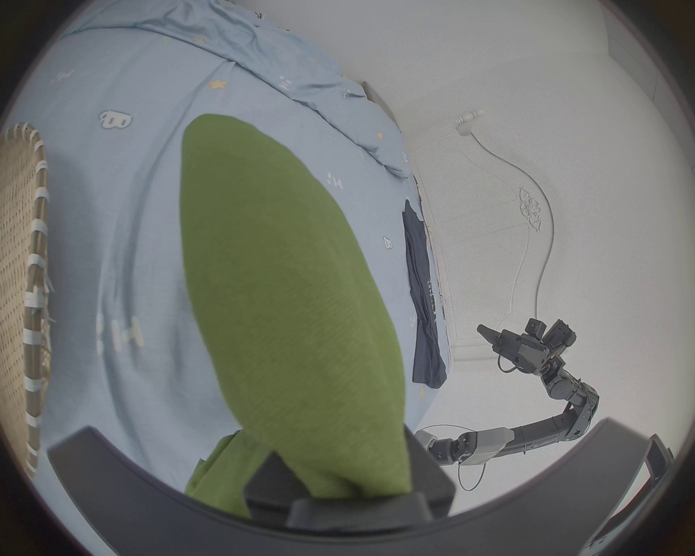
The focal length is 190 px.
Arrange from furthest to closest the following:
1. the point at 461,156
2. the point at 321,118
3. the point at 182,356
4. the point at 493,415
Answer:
the point at 461,156, the point at 493,415, the point at 321,118, the point at 182,356

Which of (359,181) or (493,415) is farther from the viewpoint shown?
(493,415)

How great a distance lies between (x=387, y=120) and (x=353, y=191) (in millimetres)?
530

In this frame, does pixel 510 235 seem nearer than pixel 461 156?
Yes

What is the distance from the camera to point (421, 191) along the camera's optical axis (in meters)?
1.03

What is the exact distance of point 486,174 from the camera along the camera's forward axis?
78.2 cm

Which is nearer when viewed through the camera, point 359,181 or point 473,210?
point 359,181

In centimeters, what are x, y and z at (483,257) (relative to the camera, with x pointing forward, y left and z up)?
(80.4, -67.3, 10.5)

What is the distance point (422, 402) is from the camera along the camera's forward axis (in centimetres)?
51.7

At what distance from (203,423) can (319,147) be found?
514mm

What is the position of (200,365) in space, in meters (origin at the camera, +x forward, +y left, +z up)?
(0.145, 0.145, -0.085)

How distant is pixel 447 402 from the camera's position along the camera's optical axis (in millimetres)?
820

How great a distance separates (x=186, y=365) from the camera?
0.442 ft

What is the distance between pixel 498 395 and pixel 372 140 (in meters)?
1.23

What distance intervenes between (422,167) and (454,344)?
1056mm

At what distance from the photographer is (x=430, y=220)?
992 millimetres

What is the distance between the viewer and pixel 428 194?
1.00 metres

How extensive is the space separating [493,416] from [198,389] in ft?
3.65

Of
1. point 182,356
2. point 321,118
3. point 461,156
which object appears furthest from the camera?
point 461,156

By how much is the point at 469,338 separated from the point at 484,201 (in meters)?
0.70

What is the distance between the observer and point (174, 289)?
142 mm

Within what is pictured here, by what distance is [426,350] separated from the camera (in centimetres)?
59.3

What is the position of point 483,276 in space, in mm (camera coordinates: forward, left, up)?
(800, -670, 8)
